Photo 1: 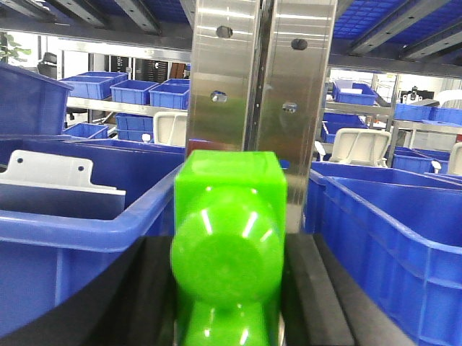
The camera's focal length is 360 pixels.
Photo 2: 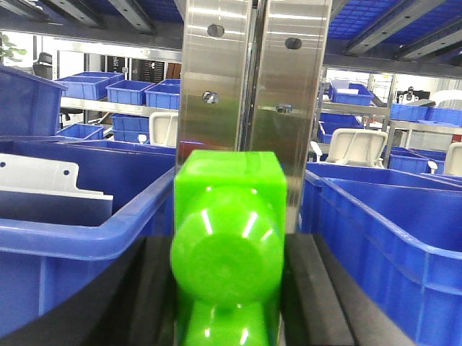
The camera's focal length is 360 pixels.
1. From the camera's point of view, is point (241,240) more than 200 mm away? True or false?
False.
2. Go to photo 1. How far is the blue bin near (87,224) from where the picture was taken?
204 mm.
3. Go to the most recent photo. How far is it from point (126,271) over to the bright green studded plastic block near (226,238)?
25 mm.
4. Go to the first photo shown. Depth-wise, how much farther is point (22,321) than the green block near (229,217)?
135 mm.
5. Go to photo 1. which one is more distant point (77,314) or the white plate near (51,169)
The white plate near (51,169).
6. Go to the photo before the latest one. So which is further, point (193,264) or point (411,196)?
Point (411,196).
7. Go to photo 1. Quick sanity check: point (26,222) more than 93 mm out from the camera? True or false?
True.
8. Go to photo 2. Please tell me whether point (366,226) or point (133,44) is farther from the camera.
Point (133,44).
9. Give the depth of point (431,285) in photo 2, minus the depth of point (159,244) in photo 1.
150 mm.
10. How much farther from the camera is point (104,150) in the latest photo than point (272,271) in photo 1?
574 mm.
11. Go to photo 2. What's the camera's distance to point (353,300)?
75 mm.
